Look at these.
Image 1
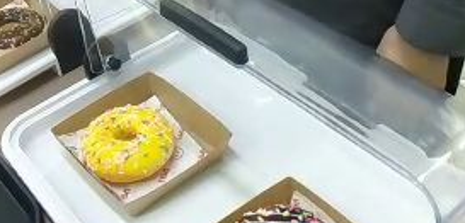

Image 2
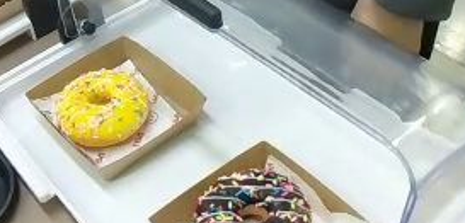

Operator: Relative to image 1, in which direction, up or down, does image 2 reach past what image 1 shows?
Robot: down
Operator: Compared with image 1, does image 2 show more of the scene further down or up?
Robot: down
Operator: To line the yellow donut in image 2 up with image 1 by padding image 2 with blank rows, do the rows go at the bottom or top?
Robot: top
